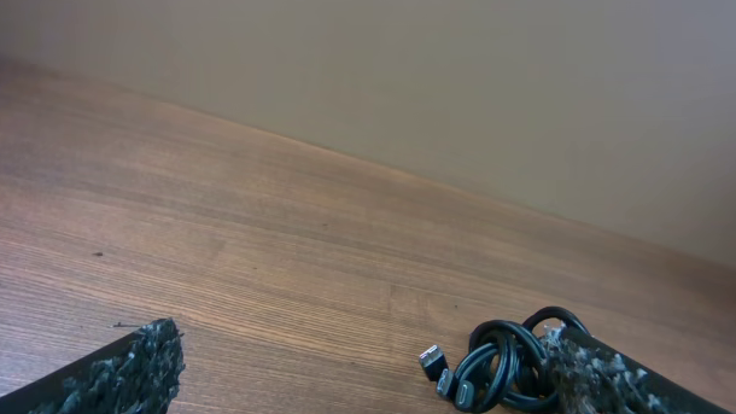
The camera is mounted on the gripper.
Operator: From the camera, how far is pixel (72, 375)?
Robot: Approximately 0.06 metres.
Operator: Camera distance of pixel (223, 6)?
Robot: Approximately 0.53 metres.
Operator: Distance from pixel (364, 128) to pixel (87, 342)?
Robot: Approximately 0.45 metres.
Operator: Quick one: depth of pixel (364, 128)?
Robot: Approximately 0.61 metres.
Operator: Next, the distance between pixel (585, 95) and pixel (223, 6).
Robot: Approximately 0.53 metres.
